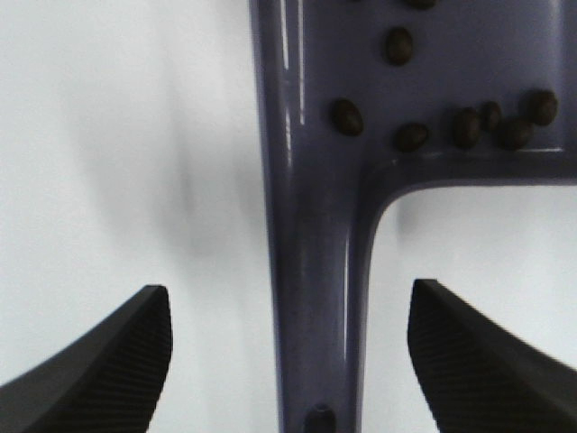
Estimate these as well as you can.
(1) By how much does the camera's distance to the point at (337, 271) exceed its distance to the point at (137, 408)? Use a full sentence.
Solution: From the viewpoint, the point at (337, 271) is farther than the point at (137, 408) by approximately 4.9 centimeters.
(2) Is it the case that the point at (512, 96) lies farther from the camera than the handle at (311, 299)? True or false?
Solution: false
(3) How far is the point at (85, 87) from me, looking through this camera? Use a full sentence.
Solution: The camera's distance to the point at (85, 87) comes out to 12.7 centimeters.
